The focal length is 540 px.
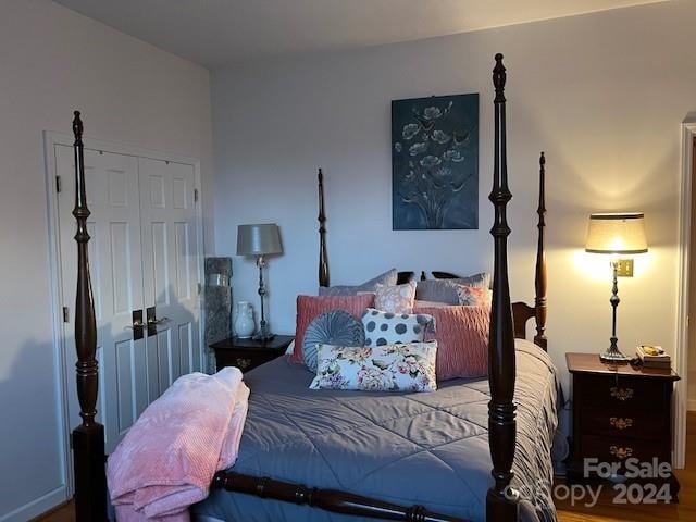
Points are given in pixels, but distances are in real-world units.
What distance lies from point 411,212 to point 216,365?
1733 mm

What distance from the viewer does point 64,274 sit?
116 inches

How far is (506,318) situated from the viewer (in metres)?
1.47

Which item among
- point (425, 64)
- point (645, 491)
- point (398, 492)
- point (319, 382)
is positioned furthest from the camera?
point (425, 64)

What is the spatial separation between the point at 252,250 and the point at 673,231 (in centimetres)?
259

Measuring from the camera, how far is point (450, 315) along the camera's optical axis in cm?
270

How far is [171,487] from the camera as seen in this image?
1.64 meters

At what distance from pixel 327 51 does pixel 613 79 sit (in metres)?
1.84

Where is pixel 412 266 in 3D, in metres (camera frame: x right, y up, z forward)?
(0.43, -0.04, 3.65)

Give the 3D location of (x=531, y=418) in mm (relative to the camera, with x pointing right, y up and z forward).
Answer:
(707, -607, 2104)

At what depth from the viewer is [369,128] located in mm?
3723

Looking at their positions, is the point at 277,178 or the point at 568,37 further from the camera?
the point at 277,178

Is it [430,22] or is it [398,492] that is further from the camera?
[430,22]

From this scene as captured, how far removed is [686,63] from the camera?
3.06 m

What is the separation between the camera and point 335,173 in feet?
12.5

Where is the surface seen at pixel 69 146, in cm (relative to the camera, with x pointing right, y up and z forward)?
(-152, 63, 297)

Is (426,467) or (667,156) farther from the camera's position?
(667,156)

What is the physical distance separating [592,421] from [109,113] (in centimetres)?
328

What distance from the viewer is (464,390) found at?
2365 millimetres

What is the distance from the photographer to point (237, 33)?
3.41 m

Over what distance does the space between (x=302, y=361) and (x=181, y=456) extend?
124cm

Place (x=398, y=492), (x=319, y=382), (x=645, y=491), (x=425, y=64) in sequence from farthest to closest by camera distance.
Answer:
(x=425, y=64) > (x=645, y=491) > (x=319, y=382) > (x=398, y=492)

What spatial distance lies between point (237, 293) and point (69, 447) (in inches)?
62.1
